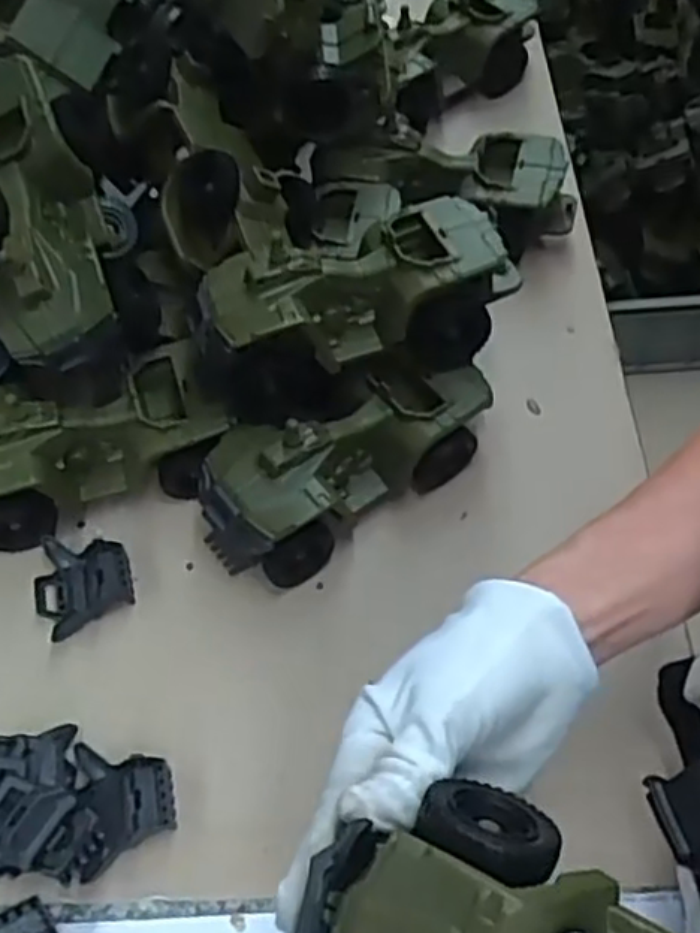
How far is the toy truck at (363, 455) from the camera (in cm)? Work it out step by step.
Edges: (202, 515), (489, 385)
Real span ≈ 19.2 cm
Span in pixels = √((489 − 202)² + (515 − 385)²) = 315 px
Focal length ≈ 940 px
Distance = focal length × real span / span in pixels = 940 × 19.2 / 315 = 57.3 cm
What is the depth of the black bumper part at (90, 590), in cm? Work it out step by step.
Edges: (54, 538), (54, 643)
Real span ≈ 6.3 cm
Span in pixels = 643 − 538 = 105 px
Distance = focal length × real span / span in pixels = 940 × 6.3 / 105 = 56.4 cm
